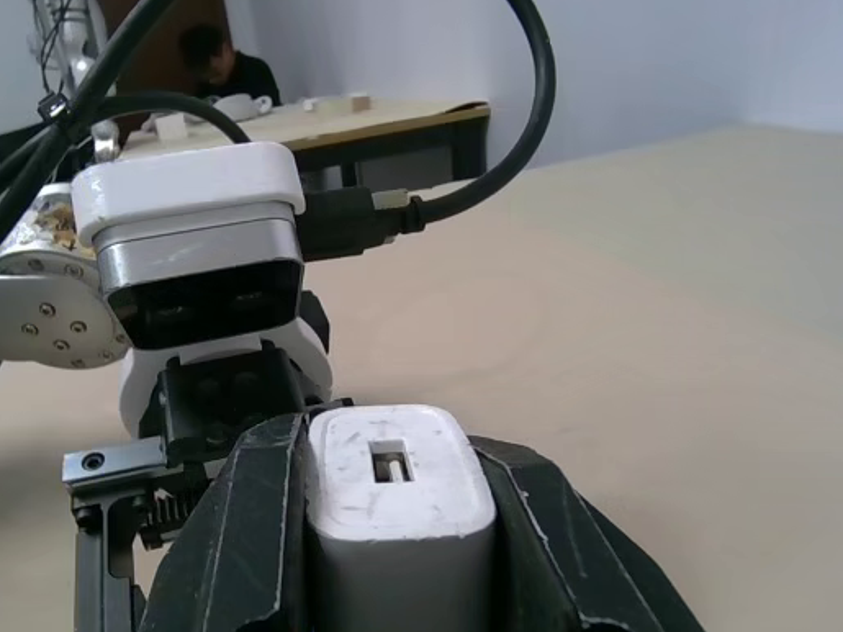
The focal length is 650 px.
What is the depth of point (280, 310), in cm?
16.9
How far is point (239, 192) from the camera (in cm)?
13.2
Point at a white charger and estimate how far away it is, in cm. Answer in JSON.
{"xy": [401, 549], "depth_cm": 7.0}
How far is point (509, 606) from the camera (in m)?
0.07
